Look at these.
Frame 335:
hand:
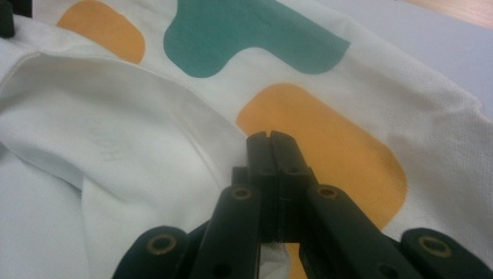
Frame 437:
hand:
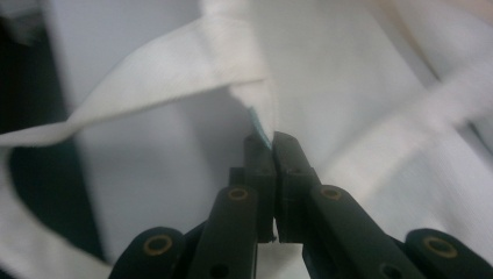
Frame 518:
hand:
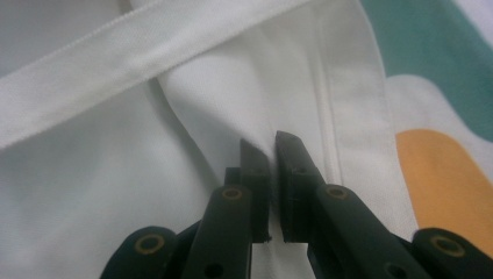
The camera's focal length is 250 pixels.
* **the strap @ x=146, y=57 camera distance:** 0.096 meters
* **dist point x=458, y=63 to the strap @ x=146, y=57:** 0.186 meters
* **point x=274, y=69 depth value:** 0.146 meters
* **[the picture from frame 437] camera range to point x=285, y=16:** 0.160 meters
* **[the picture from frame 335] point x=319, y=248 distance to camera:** 0.066 meters
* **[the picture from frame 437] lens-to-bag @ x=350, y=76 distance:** 0.152 meters
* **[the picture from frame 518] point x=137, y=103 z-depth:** 0.130 meters
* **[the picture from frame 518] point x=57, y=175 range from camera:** 0.112 meters
